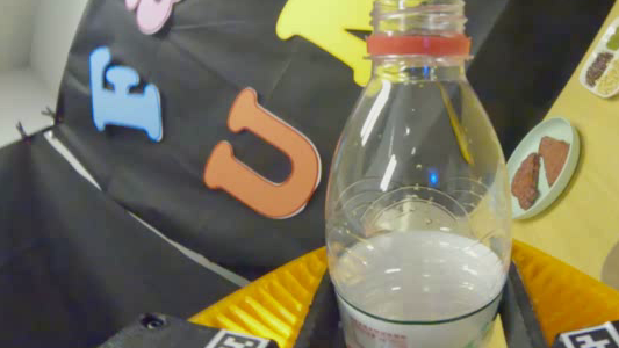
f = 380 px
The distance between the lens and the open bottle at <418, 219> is 9.5 centimeters.
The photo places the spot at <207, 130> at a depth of 97.2 centimeters.
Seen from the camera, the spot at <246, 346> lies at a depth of 8.4 centimeters.
